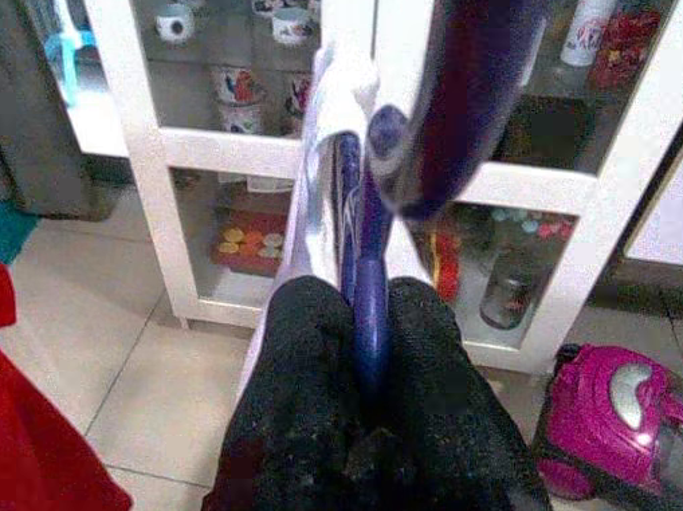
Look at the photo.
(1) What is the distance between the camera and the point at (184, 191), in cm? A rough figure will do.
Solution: 81 cm.
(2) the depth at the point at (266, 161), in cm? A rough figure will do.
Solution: 71 cm.
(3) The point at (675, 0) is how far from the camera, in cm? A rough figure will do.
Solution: 52 cm.
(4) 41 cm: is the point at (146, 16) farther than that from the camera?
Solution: Yes.
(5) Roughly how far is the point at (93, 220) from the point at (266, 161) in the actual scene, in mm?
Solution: 701 mm.
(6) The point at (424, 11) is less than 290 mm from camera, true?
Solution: No.
